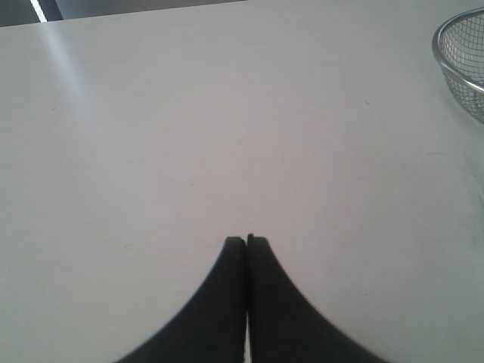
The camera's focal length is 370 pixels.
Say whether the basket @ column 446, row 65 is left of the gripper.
nope
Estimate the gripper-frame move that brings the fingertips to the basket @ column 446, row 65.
17.5 cm right; 3.8 cm up; 23.1 cm forward
